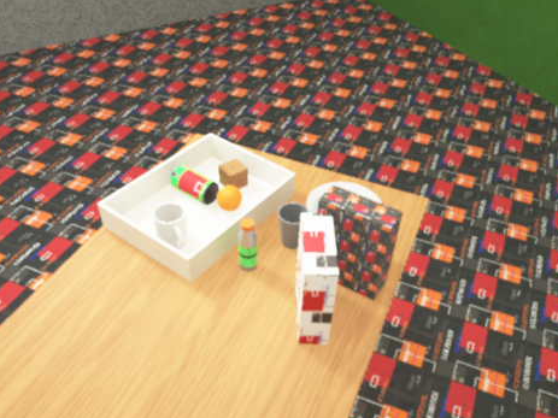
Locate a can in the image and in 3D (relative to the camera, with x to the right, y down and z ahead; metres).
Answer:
(194,184), at (-0.217, -0.061, 1.376)

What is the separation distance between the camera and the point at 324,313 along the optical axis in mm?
1017

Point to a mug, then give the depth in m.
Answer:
(174,229), 1.235 m

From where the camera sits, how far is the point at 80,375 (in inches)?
39.98

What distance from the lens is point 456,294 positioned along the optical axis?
2.17 m

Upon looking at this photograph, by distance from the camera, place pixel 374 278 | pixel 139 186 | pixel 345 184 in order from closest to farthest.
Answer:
1. pixel 374 278
2. pixel 139 186
3. pixel 345 184

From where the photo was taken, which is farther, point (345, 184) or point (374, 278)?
point (345, 184)

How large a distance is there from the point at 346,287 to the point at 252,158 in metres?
0.47

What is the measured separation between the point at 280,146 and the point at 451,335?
1.42m

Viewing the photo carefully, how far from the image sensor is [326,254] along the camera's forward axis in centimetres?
97.9

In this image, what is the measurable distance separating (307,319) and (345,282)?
0.20 meters

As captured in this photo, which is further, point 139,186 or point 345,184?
point 345,184

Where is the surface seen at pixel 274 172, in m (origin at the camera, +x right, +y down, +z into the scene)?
(-0.012, -0.096, 1.440)

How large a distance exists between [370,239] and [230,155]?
23.05 inches

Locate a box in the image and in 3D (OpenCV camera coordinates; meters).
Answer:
(360, 239), at (0.170, 0.063, 1.092)

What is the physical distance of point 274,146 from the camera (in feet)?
9.67

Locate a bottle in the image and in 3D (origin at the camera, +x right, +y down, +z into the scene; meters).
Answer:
[247,246], at (-0.069, 0.084, 1.178)

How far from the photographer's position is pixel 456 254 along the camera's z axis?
2.35m

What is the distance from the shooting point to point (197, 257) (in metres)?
1.18

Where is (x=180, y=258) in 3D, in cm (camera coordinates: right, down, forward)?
(-21.9, 11.0, 117.4)

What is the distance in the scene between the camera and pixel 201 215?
1.38 m
